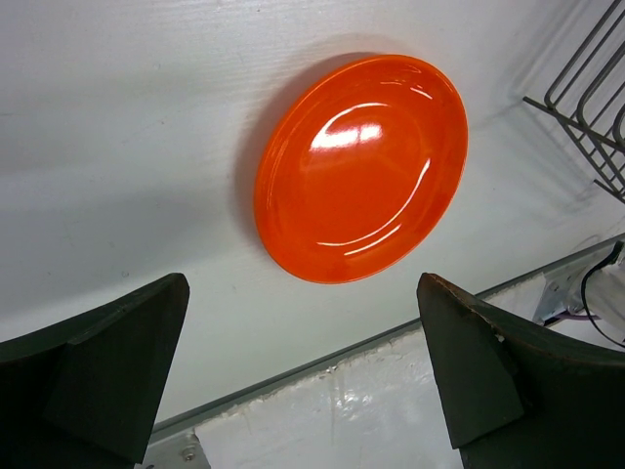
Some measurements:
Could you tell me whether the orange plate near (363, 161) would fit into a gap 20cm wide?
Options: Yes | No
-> Yes
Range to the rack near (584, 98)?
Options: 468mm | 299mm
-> 299mm
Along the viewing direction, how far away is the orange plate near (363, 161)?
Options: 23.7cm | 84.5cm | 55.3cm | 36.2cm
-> 23.7cm
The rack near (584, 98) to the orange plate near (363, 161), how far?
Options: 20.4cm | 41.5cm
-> 20.4cm
